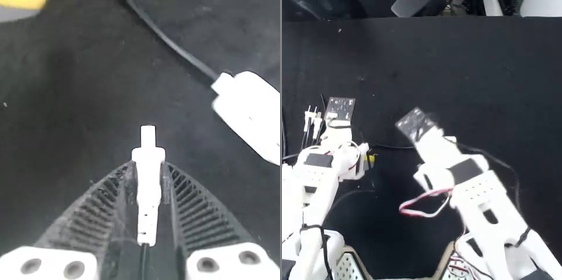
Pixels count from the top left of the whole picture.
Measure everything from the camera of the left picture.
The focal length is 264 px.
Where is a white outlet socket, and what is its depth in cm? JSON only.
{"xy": [263, 116], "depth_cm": 14.9}
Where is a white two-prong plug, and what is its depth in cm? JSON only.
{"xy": [146, 192], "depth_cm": 12.0}
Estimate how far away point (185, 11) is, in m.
0.16
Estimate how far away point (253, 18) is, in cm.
16.0
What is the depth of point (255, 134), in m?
0.15
